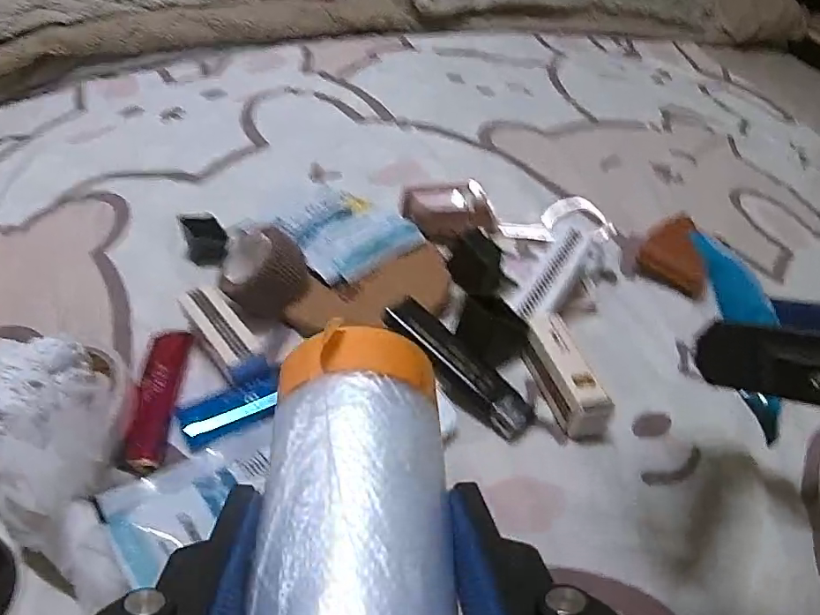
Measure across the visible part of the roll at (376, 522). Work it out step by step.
Physical size: about 3.8 cm
Edges: (262, 509), (450, 531)
Apparent size = sqrt((450 - 262)^2 + (531 - 509)^2) = 189 px
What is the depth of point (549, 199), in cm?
35.9
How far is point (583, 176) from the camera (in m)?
0.384
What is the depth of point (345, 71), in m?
0.527
